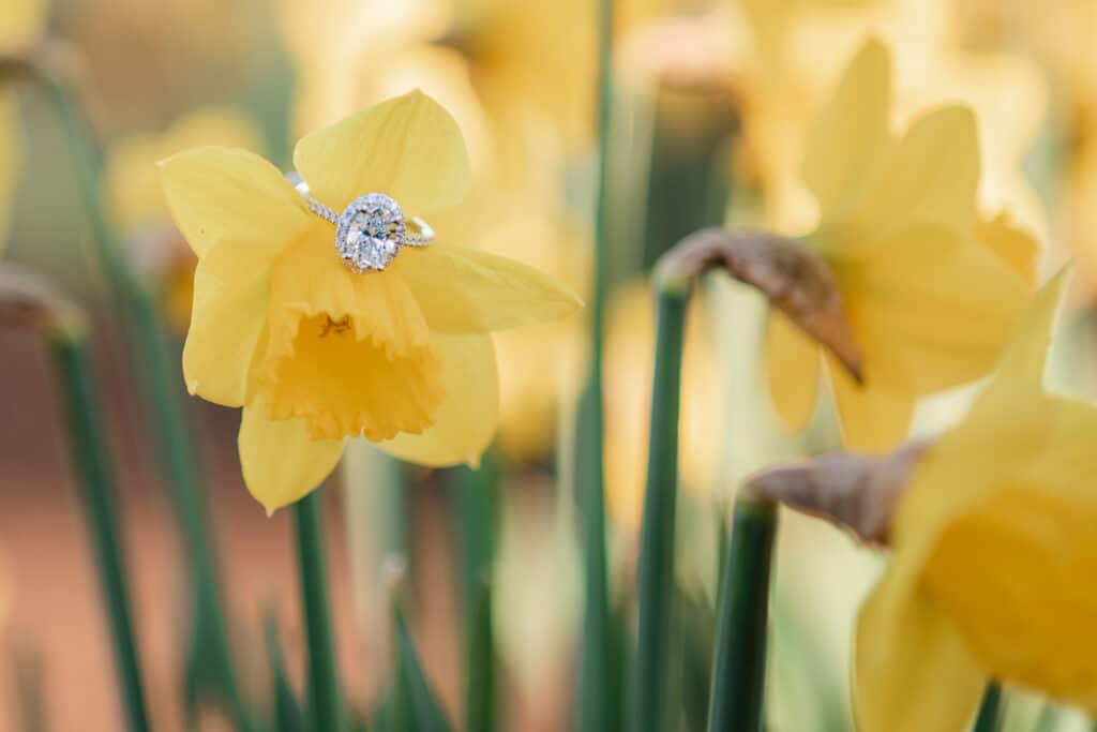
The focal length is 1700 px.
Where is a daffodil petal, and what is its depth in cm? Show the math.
Position in the image: (481, 289)
Edge pixels: (393, 268), (582, 305)
Span in pixels = √((582 - 393)² + (305 - 268)²) = 193 px
Actual span ≈ 2.7 cm
Depth = focal length × actual span / span in pixels = 1700 × 2.7 / 193 = 23.8 cm
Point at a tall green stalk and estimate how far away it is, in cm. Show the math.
Position in the image: (154, 399)
Edge pixels: (45, 70), (248, 728)
Span in pixels = √((248 - 45)² + (728 - 70)²) = 689 px
Actual span ≈ 14.8 cm
Depth = focal length × actual span / span in pixels = 1700 × 14.8 / 689 = 36.5 cm
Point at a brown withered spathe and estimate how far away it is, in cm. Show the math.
Position in the image: (775, 281)
Edge pixels: (689, 235), (860, 354)
Span in pixels = √((860 - 689)² + (354 - 235)²) = 208 px
Actual span ≈ 3.1 cm
Depth = focal length × actual span / span in pixels = 1700 × 3.1 / 208 = 25.3 cm
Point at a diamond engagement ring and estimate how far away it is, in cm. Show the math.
Position in the image: (371, 229)
Edge pixels: (298, 191), (427, 243)
Span in pixels = √((427 - 298)² + (243 - 191)²) = 139 px
Actual span ≈ 1.9 cm
Depth = focal length × actual span / span in pixels = 1700 × 1.9 / 139 = 23.2 cm
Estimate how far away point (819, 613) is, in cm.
45.3
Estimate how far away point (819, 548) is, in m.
0.487
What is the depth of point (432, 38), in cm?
42.3
